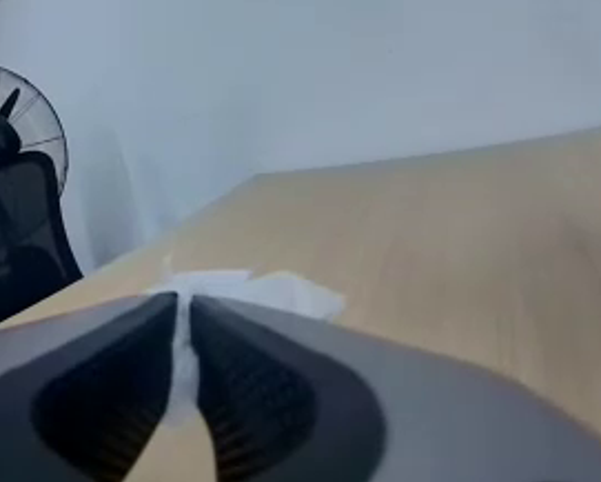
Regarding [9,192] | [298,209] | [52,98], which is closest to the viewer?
[298,209]

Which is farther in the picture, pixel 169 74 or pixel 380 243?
pixel 169 74

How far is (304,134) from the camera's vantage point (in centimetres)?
89.8

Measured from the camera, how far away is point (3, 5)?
112.1cm

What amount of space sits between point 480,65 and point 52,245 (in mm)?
1222

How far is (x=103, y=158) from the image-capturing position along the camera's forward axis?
128.9cm

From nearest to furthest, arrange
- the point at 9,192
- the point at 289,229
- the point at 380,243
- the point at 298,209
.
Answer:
1. the point at 380,243
2. the point at 289,229
3. the point at 298,209
4. the point at 9,192

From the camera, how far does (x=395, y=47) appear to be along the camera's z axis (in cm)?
70.9

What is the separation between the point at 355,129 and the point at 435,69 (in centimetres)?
24.1

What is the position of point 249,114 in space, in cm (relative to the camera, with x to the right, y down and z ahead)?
(-14.0, -36.6, 93.0)

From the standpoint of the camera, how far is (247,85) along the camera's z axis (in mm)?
886

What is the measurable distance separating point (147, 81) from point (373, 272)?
3.409ft

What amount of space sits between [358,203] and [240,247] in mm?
227

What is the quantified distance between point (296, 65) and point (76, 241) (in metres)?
1.662

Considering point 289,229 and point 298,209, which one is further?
point 298,209

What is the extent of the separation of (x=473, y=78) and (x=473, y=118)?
0.089 m

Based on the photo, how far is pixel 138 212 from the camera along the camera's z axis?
52.82 inches

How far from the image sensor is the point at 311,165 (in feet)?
3.062

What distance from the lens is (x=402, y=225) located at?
50.9cm

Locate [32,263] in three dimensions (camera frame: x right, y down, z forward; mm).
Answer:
(-754, 114, 793)

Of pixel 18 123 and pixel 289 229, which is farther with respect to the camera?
pixel 18 123

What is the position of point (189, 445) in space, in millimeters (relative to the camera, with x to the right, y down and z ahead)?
(-72, 158, 241)

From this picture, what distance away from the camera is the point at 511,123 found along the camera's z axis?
2.321 ft
